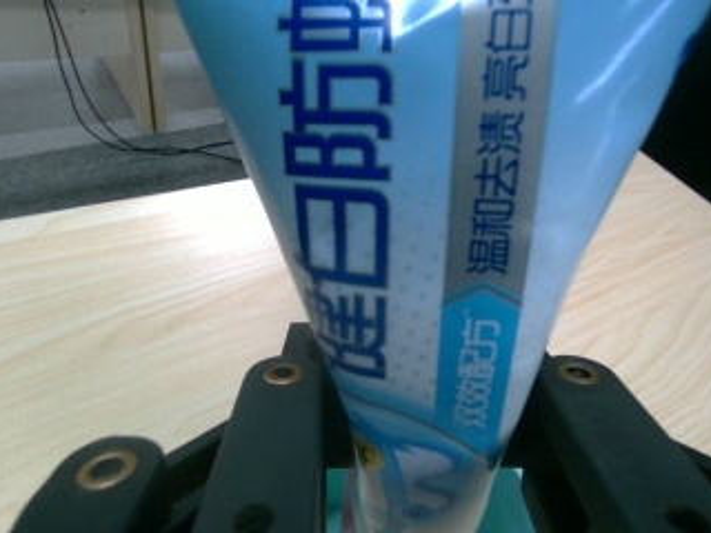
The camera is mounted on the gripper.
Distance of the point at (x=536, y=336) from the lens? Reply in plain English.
I'd estimate 6.1 cm.
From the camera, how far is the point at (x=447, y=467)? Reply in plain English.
About 7.4 cm.
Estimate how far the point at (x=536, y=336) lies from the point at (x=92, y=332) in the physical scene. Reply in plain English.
Straight line: 26.3 cm.
